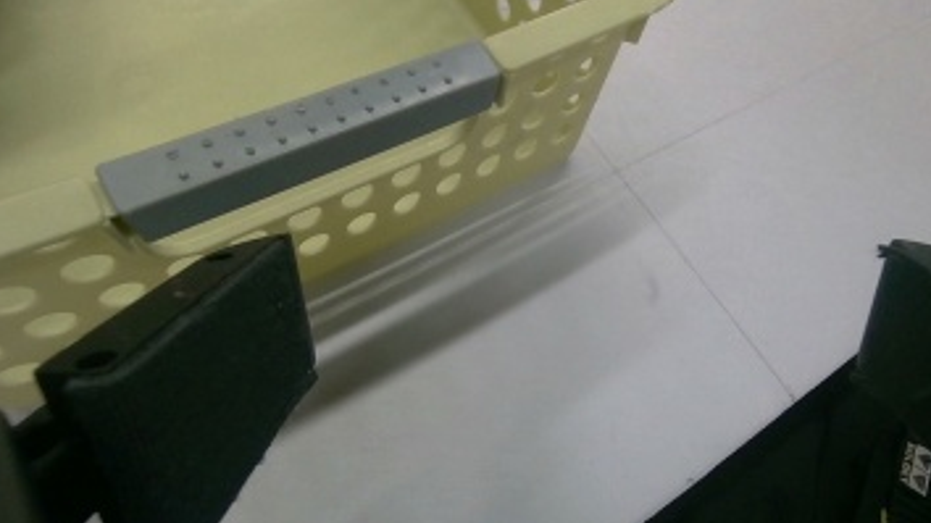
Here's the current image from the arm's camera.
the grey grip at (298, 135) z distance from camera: 111 mm
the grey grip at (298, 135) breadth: 15 mm
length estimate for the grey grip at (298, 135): 80 mm
